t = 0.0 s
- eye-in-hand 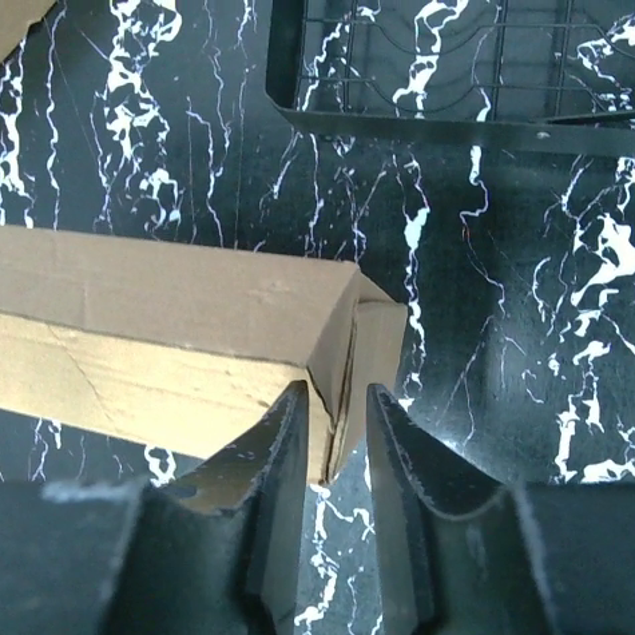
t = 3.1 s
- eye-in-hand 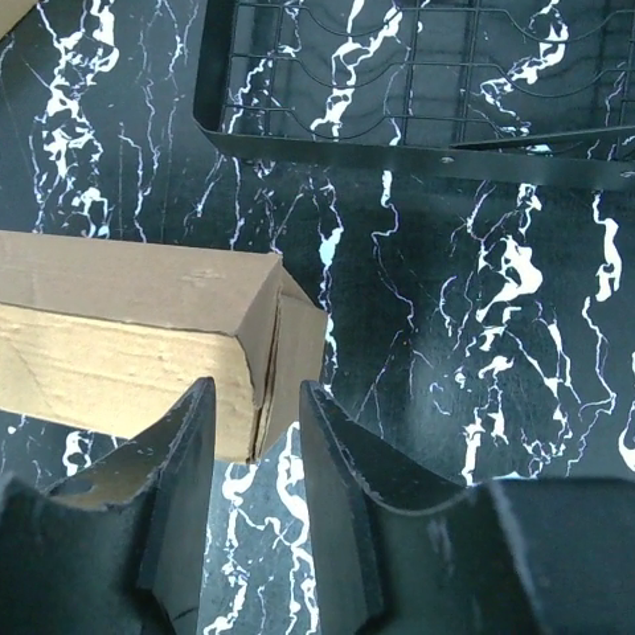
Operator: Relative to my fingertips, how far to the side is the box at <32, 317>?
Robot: I'd say 82 mm to the left.
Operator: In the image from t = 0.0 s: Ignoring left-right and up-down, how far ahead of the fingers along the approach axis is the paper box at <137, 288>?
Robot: About 47 mm.
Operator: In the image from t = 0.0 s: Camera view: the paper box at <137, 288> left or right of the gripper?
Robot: Easy: left.
